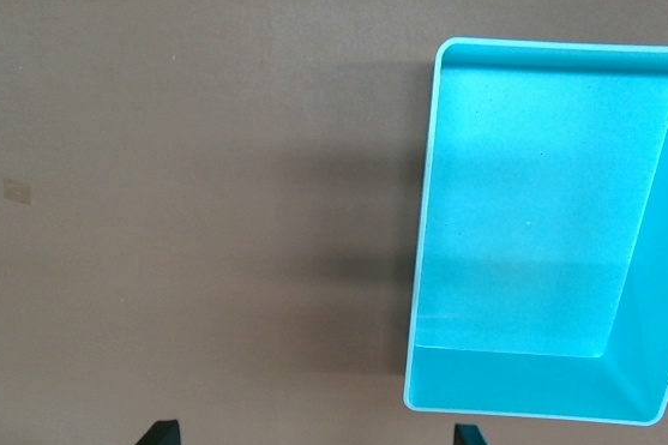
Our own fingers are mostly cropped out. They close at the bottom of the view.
- What is the remaining forward travel for the fingers to reach the blue box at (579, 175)?
- Moving straight along its axis, the tool tip reaches the level of the blue box after 302 mm.
- How far should you strafe to line up with the blue box?
- Measured left/right from the fingertips, the blue box sits 237 mm right.
- Wrist camera view: which way, up or down, to aim the gripper at the blue box?
- As shown by the wrist cam, the gripper reaches the blue box in aim by moving up.
